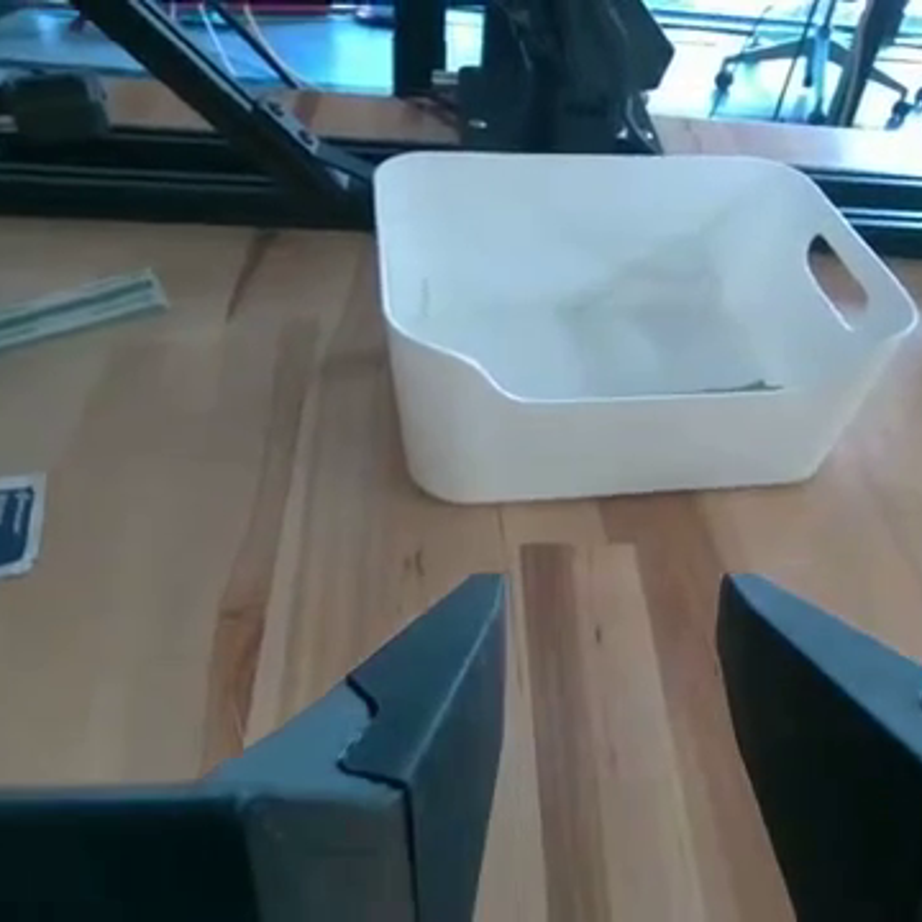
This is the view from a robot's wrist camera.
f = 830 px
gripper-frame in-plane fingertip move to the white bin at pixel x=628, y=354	1.1 in right / 1.4 in down
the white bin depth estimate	15.7 in
